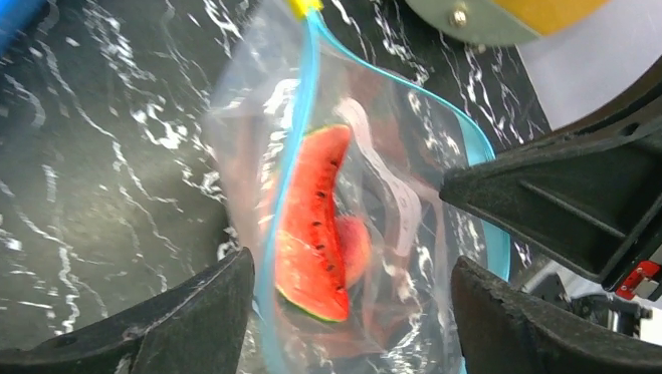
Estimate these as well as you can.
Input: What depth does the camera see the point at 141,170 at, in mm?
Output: 363mm from the camera.
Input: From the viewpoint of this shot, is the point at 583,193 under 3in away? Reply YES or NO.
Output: NO.
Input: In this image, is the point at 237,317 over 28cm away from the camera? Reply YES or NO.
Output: NO.
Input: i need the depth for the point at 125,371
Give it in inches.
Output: I'd say 2.8in.
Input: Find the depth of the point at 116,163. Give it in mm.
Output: Roughly 355mm from the viewpoint.
